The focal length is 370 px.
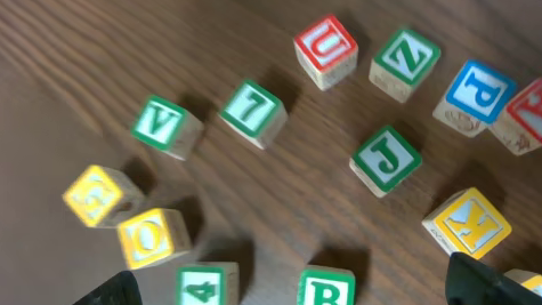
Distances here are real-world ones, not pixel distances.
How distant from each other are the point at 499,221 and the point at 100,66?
29.3cm

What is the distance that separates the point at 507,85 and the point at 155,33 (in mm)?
246

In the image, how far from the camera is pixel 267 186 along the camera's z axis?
250 millimetres

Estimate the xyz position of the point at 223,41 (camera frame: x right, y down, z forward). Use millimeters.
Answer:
(-36, -83, 280)

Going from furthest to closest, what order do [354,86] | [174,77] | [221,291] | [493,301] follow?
[174,77], [354,86], [221,291], [493,301]

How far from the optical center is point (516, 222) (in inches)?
8.58

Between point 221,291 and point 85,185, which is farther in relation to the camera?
point 85,185

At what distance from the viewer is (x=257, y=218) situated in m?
0.246

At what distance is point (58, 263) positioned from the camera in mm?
265

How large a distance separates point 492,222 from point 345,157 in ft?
0.306

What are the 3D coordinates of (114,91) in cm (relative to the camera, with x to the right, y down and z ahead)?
(-11.9, -4.6, 28.7)

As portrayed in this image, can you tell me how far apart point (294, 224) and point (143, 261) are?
9.6 centimetres

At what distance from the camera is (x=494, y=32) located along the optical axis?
0.245 m

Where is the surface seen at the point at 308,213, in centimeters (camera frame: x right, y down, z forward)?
(2.5, 4.0, 24.1)

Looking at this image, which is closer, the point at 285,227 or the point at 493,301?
the point at 493,301

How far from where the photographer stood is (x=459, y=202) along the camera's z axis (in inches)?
7.80

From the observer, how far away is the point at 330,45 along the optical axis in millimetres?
232

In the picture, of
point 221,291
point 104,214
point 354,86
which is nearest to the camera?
point 221,291

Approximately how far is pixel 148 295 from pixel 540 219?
253 millimetres

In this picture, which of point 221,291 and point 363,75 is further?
point 363,75

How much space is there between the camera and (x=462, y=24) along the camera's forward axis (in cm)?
25.0

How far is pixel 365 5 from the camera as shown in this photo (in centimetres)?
26.6

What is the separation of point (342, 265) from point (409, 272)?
0.040 meters
